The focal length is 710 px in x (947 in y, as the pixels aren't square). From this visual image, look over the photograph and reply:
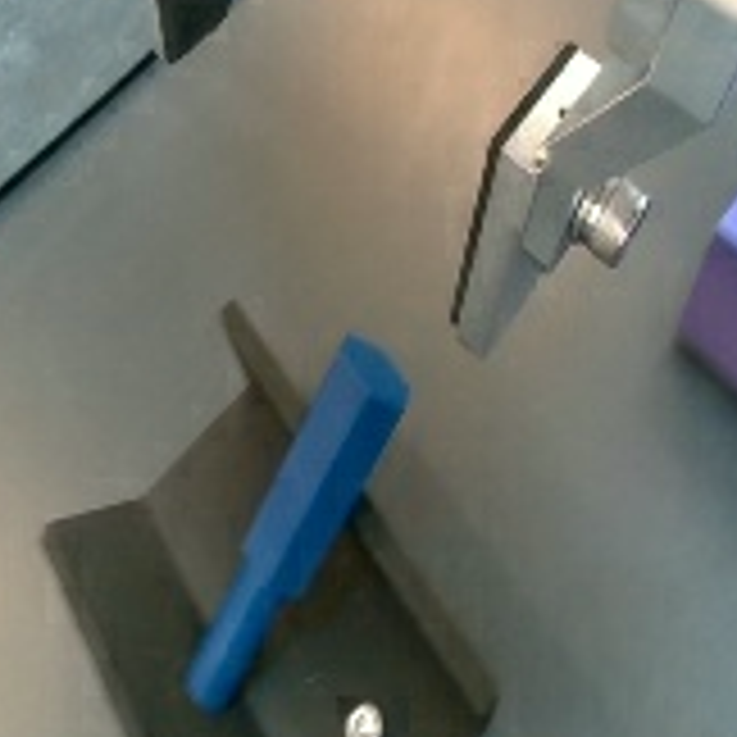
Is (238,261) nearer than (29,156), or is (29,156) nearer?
(238,261)

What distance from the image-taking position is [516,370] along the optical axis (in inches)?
10.61

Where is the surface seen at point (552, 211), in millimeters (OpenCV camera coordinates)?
(26, -17, 105)

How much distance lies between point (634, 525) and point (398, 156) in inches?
5.62

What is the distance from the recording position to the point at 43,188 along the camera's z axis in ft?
1.057

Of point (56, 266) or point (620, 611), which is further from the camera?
point (56, 266)

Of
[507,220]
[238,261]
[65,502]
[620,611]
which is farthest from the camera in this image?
[238,261]

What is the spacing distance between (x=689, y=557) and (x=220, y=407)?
167 mm

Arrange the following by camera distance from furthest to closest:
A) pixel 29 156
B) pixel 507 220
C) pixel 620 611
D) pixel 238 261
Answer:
pixel 29 156
pixel 238 261
pixel 620 611
pixel 507 220

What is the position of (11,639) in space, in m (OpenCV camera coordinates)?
(-0.132, 0.075, 0.254)

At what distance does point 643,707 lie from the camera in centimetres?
23.0

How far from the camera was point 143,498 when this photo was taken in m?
0.259

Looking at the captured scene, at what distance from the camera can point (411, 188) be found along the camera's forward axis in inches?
11.82

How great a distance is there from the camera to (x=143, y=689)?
0.694 feet

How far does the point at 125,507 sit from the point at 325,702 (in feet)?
0.285

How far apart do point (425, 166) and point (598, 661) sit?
0.514 ft

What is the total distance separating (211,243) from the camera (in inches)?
11.88

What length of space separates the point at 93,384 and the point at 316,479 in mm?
140

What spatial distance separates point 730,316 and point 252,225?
18.0 centimetres

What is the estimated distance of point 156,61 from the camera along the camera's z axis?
342 millimetres

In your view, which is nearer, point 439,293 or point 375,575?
point 375,575

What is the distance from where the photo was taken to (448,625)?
7.67 inches

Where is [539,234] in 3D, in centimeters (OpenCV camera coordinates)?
(2.5, -1.5, 10.9)
